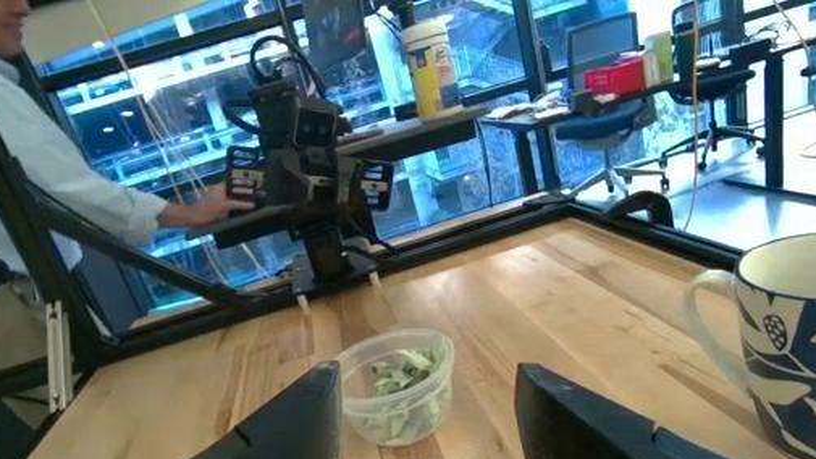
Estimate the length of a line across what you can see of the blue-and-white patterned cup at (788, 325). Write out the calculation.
True size ≈ 11.9 cm
Endpoints: (788, 240), (788, 453)
Size in pixels = 453 − 240 = 213 px
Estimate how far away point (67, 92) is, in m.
3.22
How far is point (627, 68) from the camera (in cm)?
237.2
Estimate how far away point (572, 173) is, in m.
3.34
